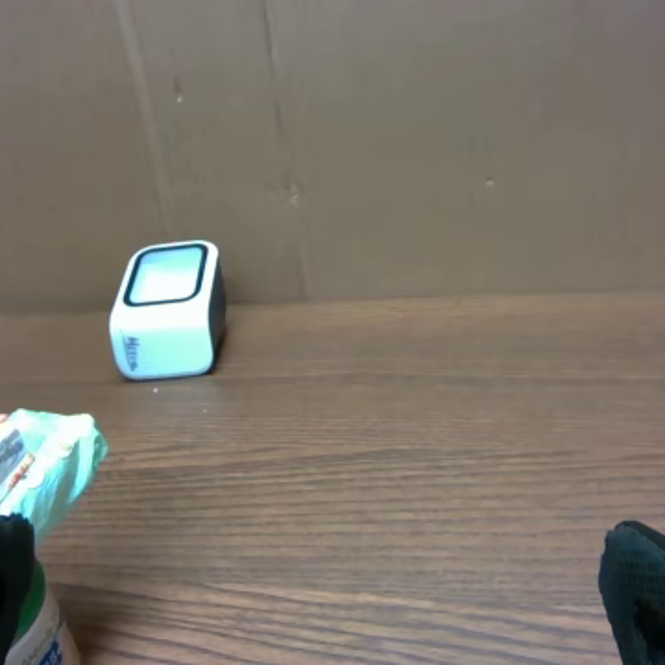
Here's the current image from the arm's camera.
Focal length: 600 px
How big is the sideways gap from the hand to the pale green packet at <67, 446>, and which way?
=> Left: 0.110 meters.
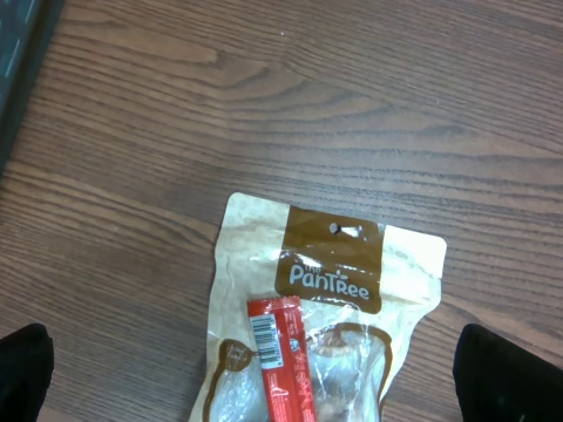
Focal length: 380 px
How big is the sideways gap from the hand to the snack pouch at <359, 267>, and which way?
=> Right: 0.076 meters.
